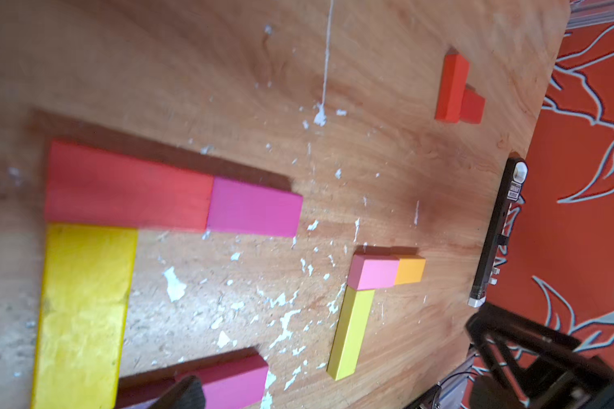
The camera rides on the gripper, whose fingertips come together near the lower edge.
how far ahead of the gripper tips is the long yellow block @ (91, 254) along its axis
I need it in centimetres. 3.8 centimeters forward.
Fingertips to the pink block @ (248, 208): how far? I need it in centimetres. 10.4 centimeters.
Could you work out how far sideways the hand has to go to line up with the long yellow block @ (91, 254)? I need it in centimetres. 10.4 centimeters left to line up with the long yellow block @ (91, 254).
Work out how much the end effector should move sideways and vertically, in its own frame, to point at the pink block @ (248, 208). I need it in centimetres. Aligning the claw with the pink block @ (248, 208) in the gripper's frame takes 5.1 centimeters left and 2.8 centimeters up.
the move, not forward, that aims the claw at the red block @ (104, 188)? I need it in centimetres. Roughly 9.7 centimeters left and 5.2 centimeters up.
